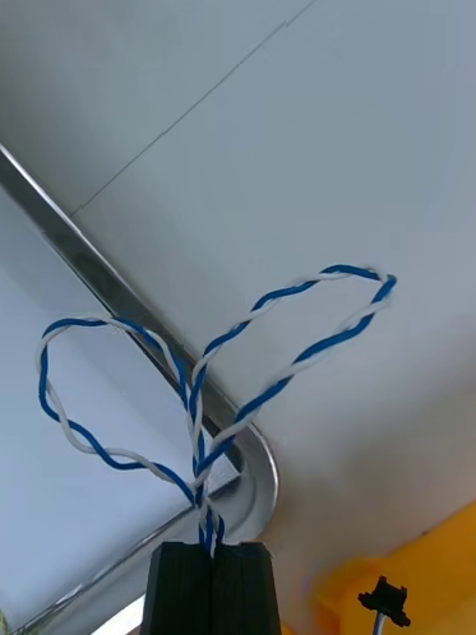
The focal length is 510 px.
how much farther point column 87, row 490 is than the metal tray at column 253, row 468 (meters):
0.038
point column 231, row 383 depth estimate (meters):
0.239
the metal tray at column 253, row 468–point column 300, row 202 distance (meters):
0.116
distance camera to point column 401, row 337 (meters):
0.232
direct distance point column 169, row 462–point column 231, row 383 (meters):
0.049
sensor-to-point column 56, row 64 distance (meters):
0.214
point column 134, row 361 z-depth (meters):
0.234
